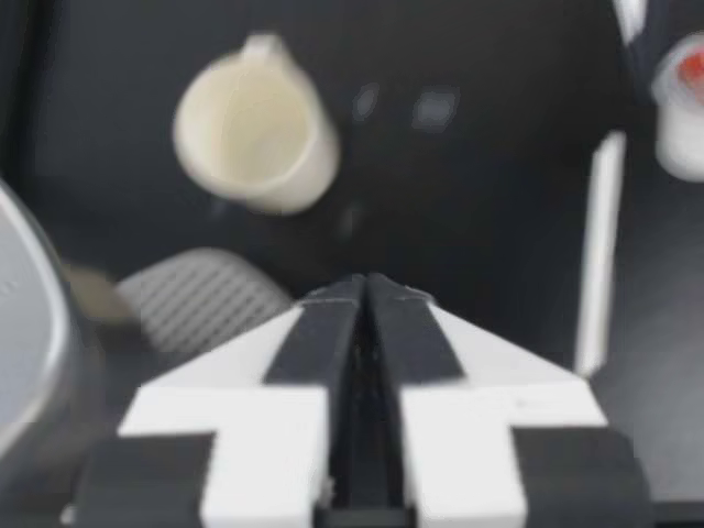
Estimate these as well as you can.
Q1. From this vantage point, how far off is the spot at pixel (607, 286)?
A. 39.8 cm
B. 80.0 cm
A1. A

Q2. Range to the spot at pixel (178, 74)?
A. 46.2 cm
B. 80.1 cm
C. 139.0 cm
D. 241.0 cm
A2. A

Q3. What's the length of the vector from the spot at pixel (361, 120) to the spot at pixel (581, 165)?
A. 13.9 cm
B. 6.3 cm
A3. A

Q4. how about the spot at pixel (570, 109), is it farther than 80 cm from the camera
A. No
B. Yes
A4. A

